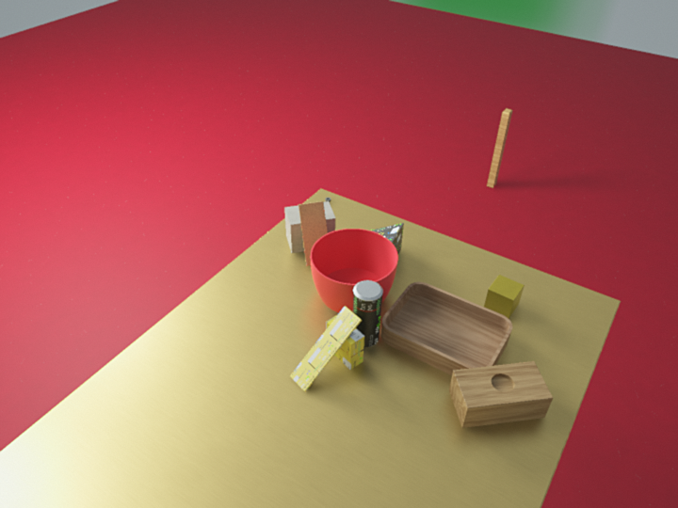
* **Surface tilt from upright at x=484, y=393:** 90°
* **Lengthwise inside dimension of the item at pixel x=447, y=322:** 0.210 m
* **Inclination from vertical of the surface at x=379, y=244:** 3°
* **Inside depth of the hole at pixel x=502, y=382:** 0.009 m
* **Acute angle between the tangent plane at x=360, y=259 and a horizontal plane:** 75°
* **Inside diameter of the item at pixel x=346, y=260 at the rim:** 0.173 m
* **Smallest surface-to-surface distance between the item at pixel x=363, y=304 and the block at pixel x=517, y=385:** 0.164 m
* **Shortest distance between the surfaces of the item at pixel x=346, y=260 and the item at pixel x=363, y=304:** 0.020 m
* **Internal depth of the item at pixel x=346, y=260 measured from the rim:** 0.098 m
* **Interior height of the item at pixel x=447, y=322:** 0.034 m
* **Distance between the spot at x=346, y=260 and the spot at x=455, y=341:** 0.304 m
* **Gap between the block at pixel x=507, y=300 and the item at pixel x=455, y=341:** 0.036 m
